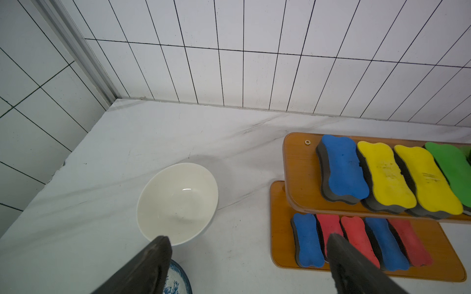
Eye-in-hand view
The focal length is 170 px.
gripper tip distance to the white bowl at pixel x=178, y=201 (inches) = 9.3
TCP correction for the blue-patterned dish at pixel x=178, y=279 (inches) = 3.4 to the left, 6.3 down
forward gap from the fingertips along the approach axis to the blue-patterned dish (inches) = 2.4
fingertips to the blue eraser (inches) = 4.9
